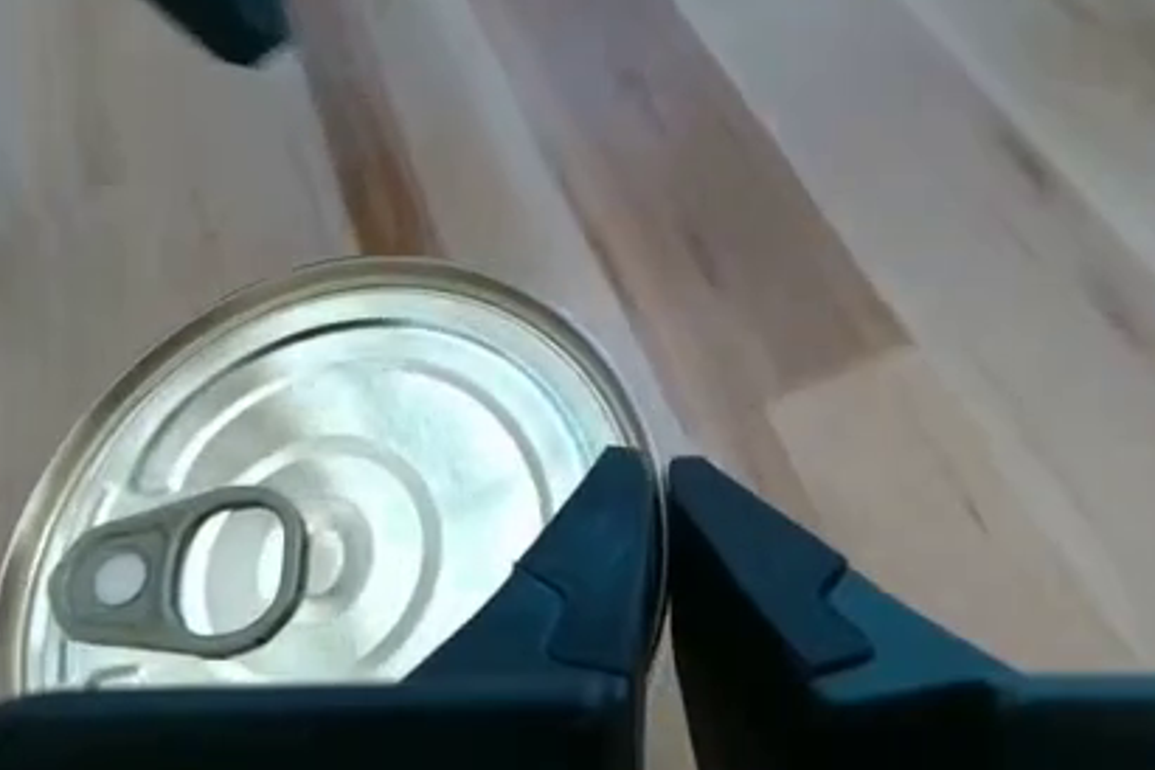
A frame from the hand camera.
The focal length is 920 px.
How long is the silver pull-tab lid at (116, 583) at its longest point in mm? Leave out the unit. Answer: 32
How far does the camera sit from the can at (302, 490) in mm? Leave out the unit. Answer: 121
